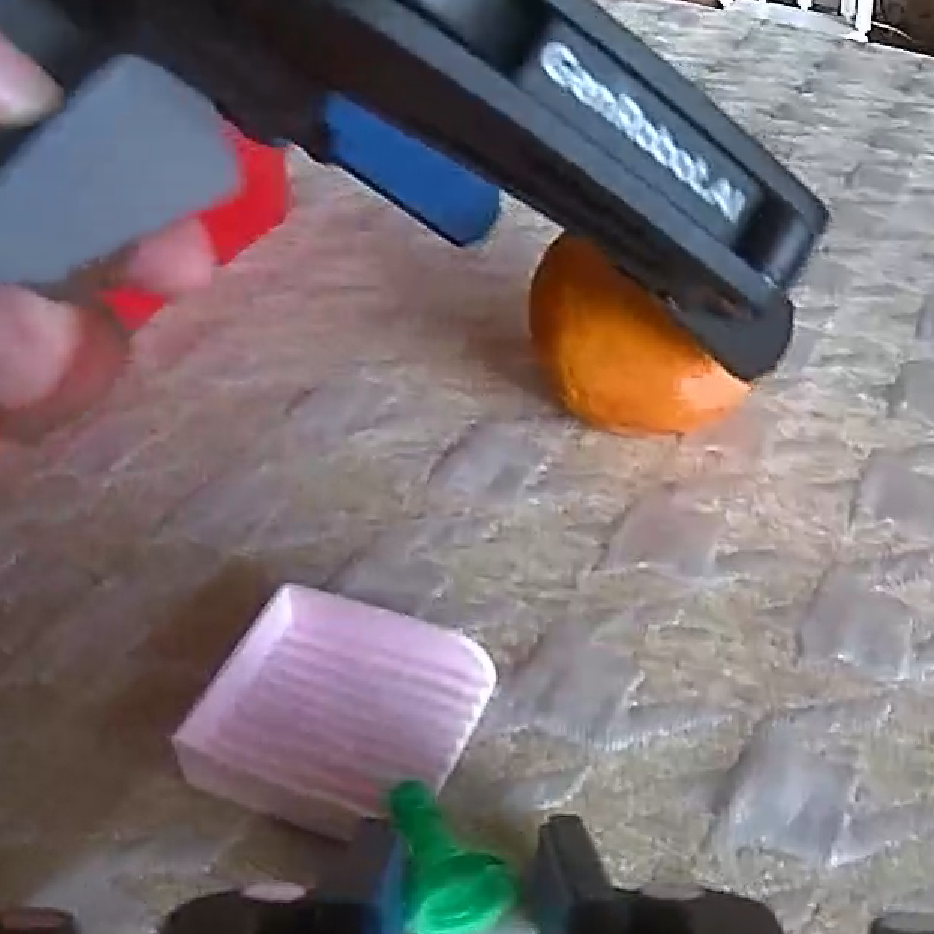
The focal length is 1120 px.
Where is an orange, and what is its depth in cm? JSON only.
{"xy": [619, 363], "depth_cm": 22.3}
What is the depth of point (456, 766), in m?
0.184
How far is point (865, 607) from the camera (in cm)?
21.0
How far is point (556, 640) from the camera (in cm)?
20.5
